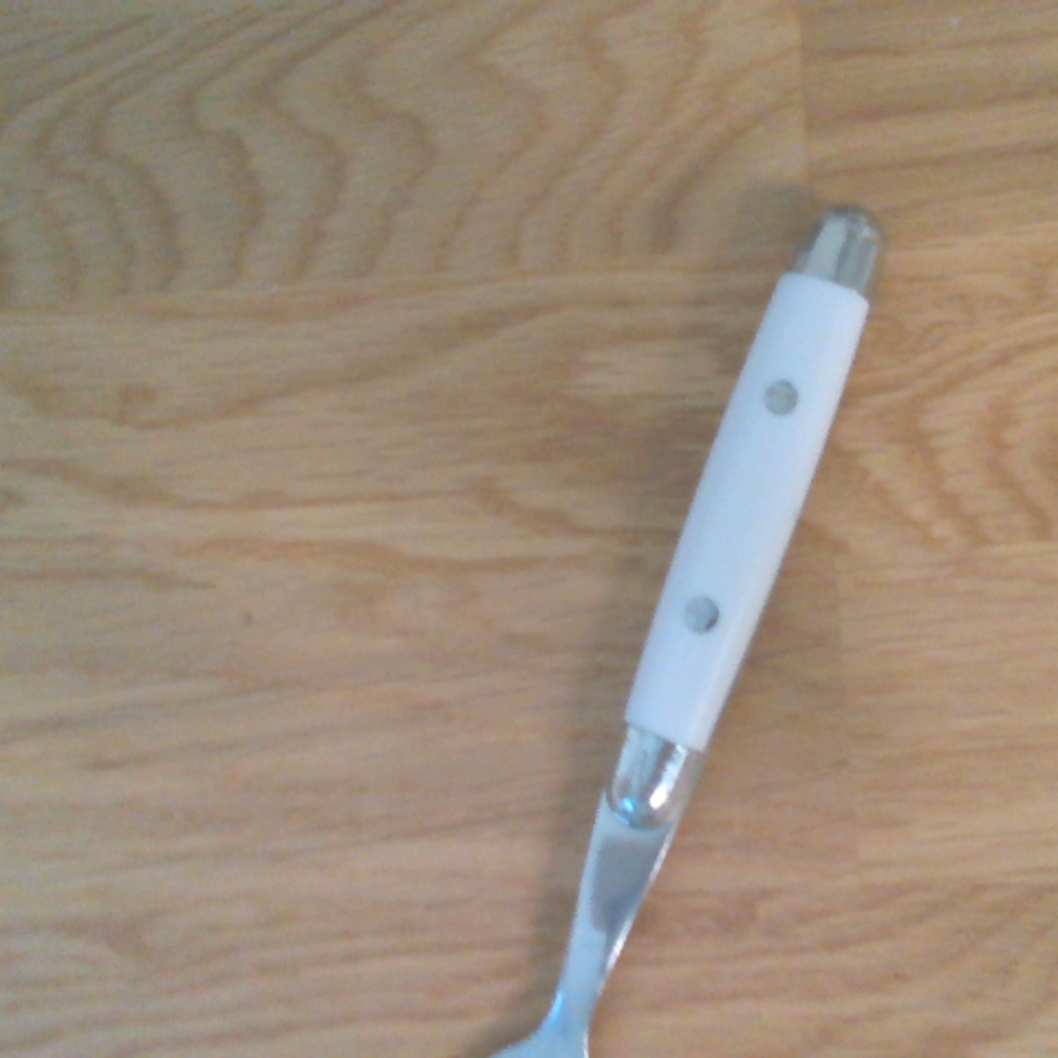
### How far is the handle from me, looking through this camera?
20.6 cm.

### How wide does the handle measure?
1.6 cm.

